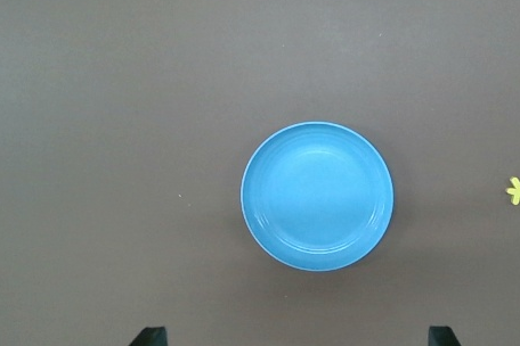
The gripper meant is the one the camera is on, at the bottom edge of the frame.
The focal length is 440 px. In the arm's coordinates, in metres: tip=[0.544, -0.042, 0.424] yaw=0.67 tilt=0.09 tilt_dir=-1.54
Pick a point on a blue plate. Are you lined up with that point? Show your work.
Blue plate: pixel (317, 196)
Spot straight below the gripper: (337, 165)
Offset right in the image ≈ -0.027 m
Offset up in the image ≈ -0.042 m
Image right, in the arm's axes = (cos(yaw), sin(yaw)) = (cos(0.67), sin(0.67)) = (0.784, 0.621)
Image up, in the arm's axes = (-sin(yaw), cos(yaw)) = (-0.621, 0.784)
Move = offset right · image right + offset up · image up = -0.027 · (0.784, 0.621) + (-0.042) · (-0.621, 0.784) = (0.005, -0.050) m
Target = tip + move = (0.544, -0.042) + (0.005, -0.050) = (0.549, -0.092) m
Distance to move = √(0.005² + (-0.050)²) = 0.050 m
Lined up (within 0.02 m)? 0.050 ≥ 0.02, so no
